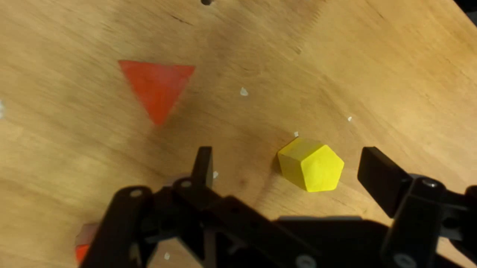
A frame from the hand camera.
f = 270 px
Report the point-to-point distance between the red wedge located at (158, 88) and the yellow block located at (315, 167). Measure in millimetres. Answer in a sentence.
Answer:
The red wedge located at (158, 88) and the yellow block located at (315, 167) sit about 136 mm from each other.
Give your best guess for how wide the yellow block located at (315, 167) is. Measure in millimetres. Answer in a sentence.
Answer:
To fit around the yellow block located at (315, 167), the fingers should spread 54 mm.
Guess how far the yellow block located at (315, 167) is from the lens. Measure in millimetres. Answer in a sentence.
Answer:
The estimated depth of the yellow block located at (315, 167) from the camera is 215 mm.
